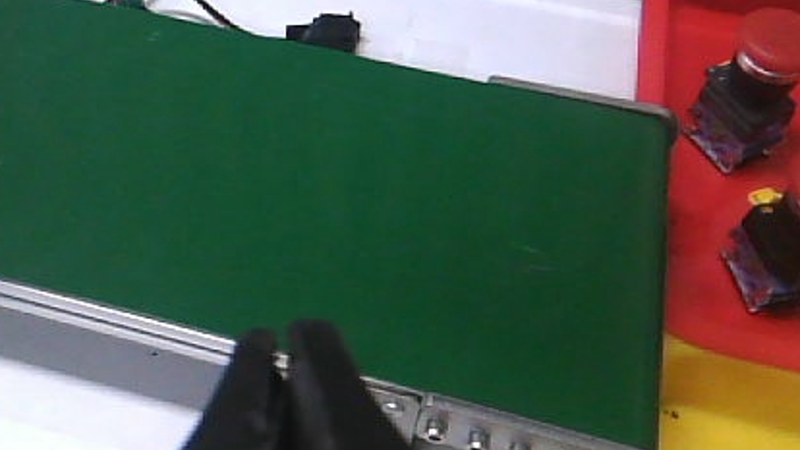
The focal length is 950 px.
Prompt: How far should the end effector advance along its axis to be level with the yellow tray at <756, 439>, in millimetres? Roughly is fine.
Response: The forward distance from the fingertips along the gripper's pointing direction to the yellow tray is 217 millimeters.

Prompt: How far are the pincers' tips from the red button at <777, 39>, in millimetres? Roughly is fine.
Response: Straight-line range from the fingertips to the red button at <777, 39>: 374 millimeters.

Prompt: Give the lateral move that would center the gripper on the yellow tray. I need it in millimetres. Roughly is fine.
Response: To line the gripper up with the yellow tray, it needs to move 185 millimeters to the right.

Prompt: Along the tool's up/down axis, how far is the yellow tray from the gripper's pointing line, in millimetres? Roughly is fine.
Response: Looking through the wrist camera, the vertical separation between the gripper's forward line and the yellow tray is 172 millimeters down.

